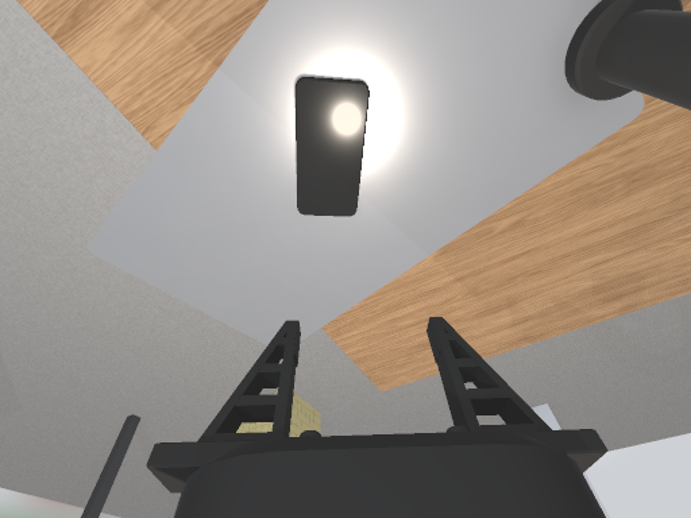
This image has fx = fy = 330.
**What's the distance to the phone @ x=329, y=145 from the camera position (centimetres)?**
Roughly 35.0 centimeters

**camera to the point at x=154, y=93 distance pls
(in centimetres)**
Roughly 31.8 centimeters

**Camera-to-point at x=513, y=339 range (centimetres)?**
Roughly 60.5 centimeters

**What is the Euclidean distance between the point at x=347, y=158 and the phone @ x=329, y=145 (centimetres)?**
Roughly 2.4 centimeters

